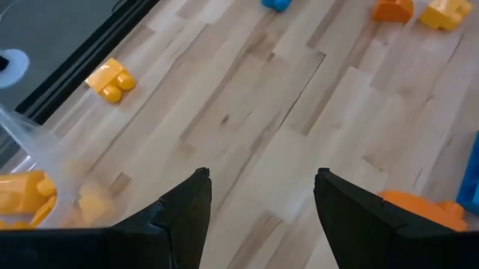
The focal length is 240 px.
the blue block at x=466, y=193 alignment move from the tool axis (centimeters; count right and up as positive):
[+29.0, -12.6]
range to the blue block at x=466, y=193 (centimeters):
32.1
